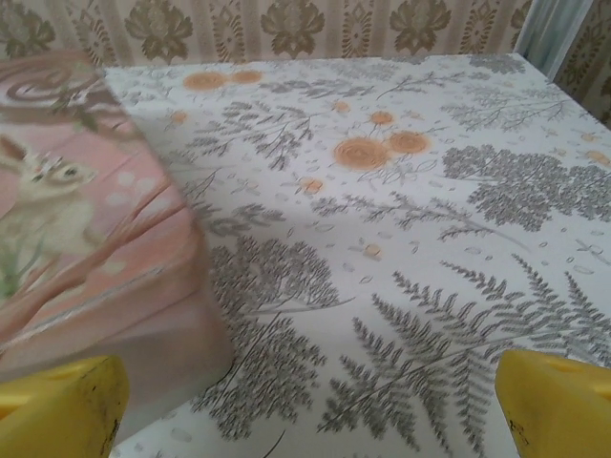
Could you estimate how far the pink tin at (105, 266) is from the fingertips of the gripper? ~2.4in
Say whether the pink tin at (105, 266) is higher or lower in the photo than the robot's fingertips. higher
